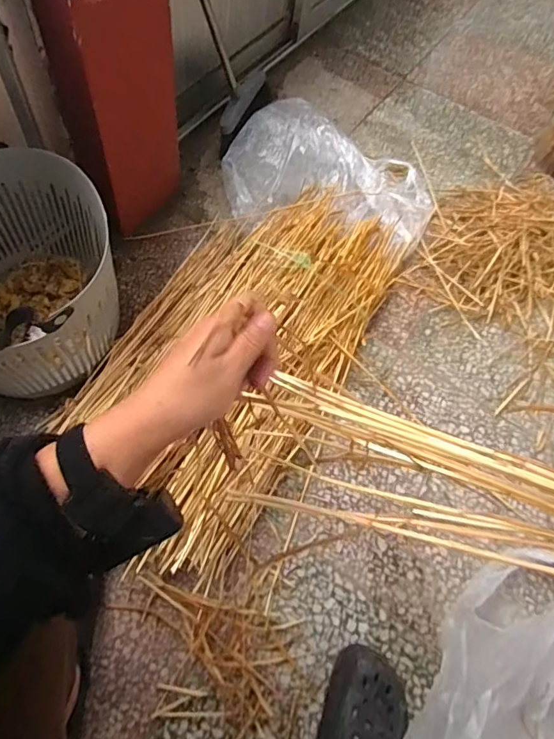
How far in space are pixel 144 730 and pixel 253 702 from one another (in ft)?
0.490

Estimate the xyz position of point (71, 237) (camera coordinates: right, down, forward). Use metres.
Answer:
(-0.412, -0.267, 0.928)

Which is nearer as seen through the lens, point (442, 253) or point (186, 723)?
point (186, 723)

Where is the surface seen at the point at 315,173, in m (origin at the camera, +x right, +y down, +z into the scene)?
(0.092, -0.487, 1.170)

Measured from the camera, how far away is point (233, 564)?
2.670ft

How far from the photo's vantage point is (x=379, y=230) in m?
1.113

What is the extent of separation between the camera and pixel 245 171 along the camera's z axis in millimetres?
1109

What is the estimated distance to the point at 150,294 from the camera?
1.004m

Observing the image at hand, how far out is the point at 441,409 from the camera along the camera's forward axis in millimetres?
985

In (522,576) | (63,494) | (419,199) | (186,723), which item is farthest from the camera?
(419,199)

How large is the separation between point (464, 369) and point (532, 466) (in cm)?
66.9

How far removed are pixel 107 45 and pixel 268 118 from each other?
21.95 inches

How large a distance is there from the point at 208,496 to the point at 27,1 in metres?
0.791

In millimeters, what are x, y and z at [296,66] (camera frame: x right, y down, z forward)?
(58, -927, 1403)

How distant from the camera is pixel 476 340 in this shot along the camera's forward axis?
3.476 feet

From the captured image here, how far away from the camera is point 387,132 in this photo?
1308 millimetres

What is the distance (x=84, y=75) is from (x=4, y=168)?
0.707 feet

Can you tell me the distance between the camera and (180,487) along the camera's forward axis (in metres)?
0.768

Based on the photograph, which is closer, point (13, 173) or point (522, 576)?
point (13, 173)

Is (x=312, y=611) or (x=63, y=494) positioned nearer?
(x=63, y=494)

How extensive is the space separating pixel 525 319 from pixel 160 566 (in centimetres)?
85.3

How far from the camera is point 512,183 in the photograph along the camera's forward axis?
1251mm

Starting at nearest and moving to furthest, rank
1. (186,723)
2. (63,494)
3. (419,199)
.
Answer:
(63,494) → (186,723) → (419,199)
